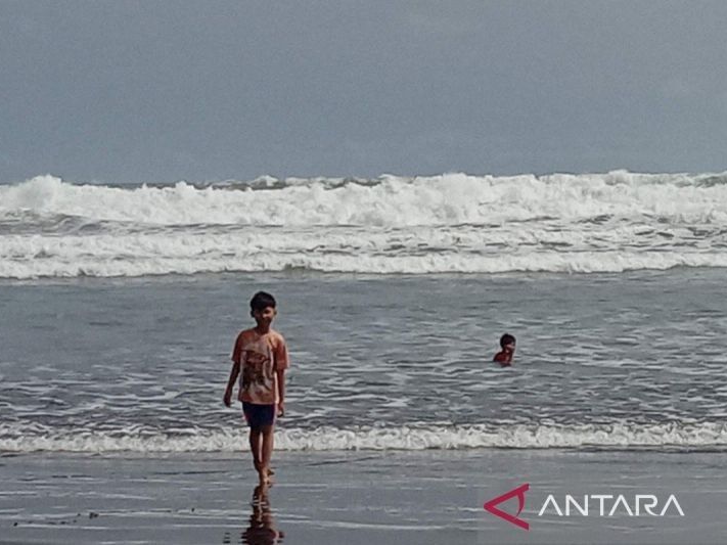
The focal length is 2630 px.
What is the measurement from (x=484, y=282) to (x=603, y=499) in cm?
2173

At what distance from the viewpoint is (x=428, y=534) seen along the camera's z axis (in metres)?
13.6

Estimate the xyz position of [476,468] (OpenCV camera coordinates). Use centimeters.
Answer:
(75, 130, 1739)

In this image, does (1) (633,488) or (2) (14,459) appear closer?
(1) (633,488)

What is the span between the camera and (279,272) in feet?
131

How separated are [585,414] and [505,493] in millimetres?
5188

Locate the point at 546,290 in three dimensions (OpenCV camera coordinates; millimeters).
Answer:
(2414, 243, 34698)

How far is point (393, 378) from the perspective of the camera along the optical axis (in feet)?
76.7

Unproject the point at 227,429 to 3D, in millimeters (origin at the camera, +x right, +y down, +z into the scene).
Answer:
(-1038, 1202, 20074)

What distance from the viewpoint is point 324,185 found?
58059 millimetres

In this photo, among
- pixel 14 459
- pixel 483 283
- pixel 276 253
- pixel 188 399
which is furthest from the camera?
pixel 276 253

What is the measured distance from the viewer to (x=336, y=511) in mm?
14648

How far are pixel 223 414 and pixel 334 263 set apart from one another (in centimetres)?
1957

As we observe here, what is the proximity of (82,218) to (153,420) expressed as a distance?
31.4m

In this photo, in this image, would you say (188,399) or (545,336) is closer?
(188,399)

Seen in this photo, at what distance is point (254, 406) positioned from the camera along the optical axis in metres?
16.5

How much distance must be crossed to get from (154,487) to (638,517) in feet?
11.4

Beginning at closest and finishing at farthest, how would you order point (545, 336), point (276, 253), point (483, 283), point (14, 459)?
point (14, 459)
point (545, 336)
point (483, 283)
point (276, 253)

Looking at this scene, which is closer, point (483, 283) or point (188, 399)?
point (188, 399)

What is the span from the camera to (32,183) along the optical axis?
56503 mm

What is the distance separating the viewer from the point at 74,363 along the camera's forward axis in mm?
25083

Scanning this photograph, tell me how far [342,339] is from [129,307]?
5.96 m

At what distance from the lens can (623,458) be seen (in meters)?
17.9
